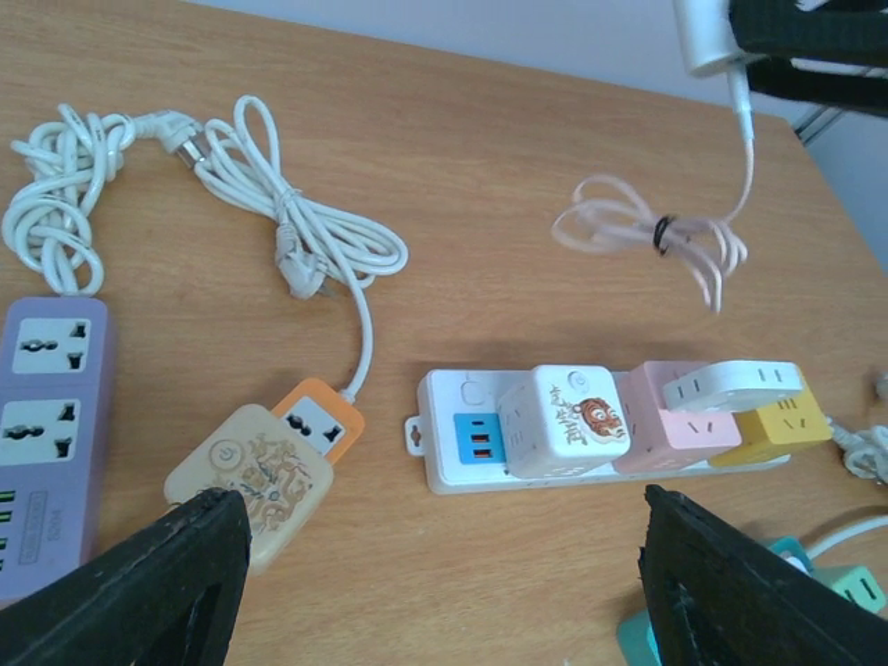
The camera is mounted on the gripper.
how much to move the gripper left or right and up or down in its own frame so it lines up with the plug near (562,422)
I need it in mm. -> 66 millimeters right, 110 millimeters down
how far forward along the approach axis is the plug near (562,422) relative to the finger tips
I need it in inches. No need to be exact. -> approx. 7 inches
